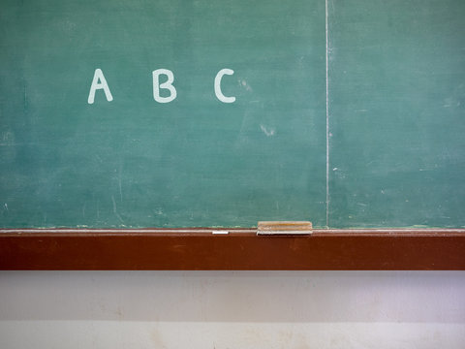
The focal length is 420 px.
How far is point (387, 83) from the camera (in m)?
1.06
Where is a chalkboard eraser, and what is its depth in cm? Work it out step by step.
Pixel: (285, 228)
Edges: (258, 228), (312, 228)
Size in pixels = 312 - 258 = 54 px
Real size ≈ 13.5 cm
Depth = focal length * real size / size in pixels = 420 * 13.5 / 54 = 105.0 cm
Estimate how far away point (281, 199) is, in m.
1.08
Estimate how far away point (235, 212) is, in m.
1.09
